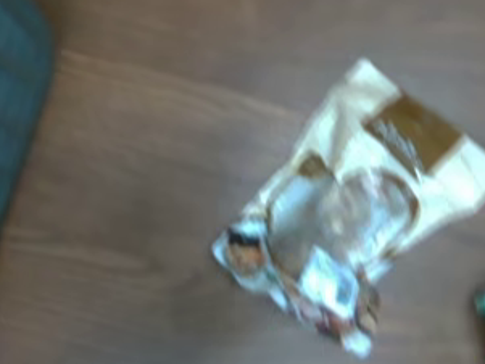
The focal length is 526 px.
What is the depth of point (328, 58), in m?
0.478
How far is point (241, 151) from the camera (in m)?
0.465
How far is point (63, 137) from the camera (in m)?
0.459
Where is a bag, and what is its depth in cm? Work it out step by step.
Pixel: (356, 203)
Edge pixels: (282, 310), (435, 113)
Apparent size = √((435 - 282)² + (310 - 113)²) = 249 px
Real size ≈ 21.4 cm
Distance from the camera = focal length · real size / apparent size = 526 · 21.4 / 249 = 45.2 cm
